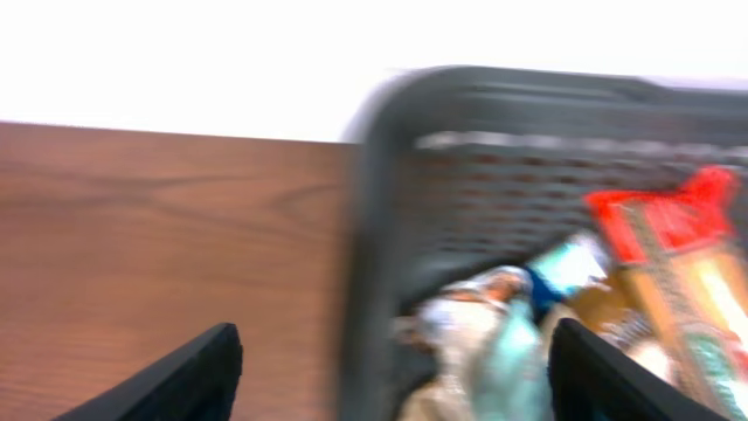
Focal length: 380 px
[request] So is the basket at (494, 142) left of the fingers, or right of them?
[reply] Right, judging by the image.
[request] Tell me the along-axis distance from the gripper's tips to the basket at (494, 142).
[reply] About 18.6 cm along the axis.
